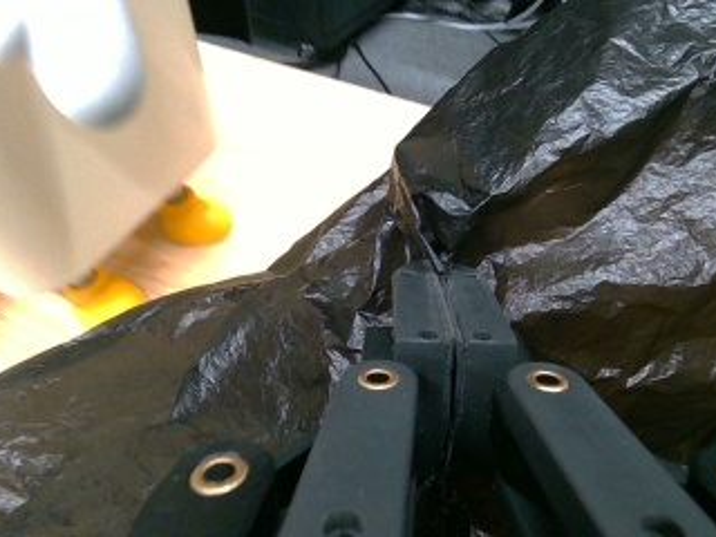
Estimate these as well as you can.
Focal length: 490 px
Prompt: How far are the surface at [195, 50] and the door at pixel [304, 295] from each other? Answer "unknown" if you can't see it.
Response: unknown

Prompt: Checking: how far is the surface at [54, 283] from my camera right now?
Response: From the viewpoint of this photo, the surface at [54, 283] is 225 mm away.

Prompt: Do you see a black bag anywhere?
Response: Yes

